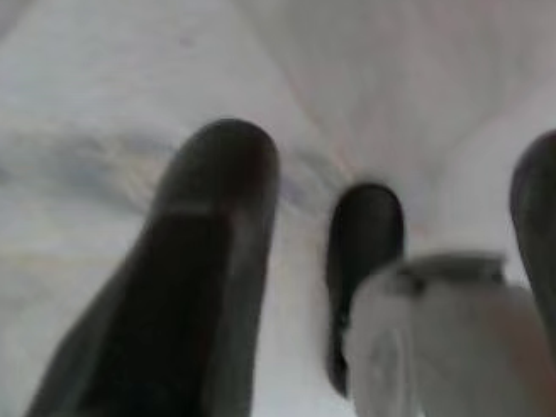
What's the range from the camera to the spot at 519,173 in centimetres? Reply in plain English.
The image puts the spot at 519,173 at a depth of 11.6cm.

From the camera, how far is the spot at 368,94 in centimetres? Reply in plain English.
From the viewpoint of this photo, the spot at 368,94 is 64.8cm away.

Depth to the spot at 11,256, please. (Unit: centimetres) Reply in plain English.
From the look of it, the spot at 11,256 is 69.8cm from the camera.

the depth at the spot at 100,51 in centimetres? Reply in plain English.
The distance from the camera to the spot at 100,51 is 66.3cm.

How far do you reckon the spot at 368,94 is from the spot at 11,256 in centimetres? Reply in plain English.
Straight-line distance, the spot at 368,94 to the spot at 11,256: 37.7cm.

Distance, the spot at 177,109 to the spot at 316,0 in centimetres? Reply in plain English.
As the crow flies, the spot at 177,109 to the spot at 316,0 is 16.8cm.

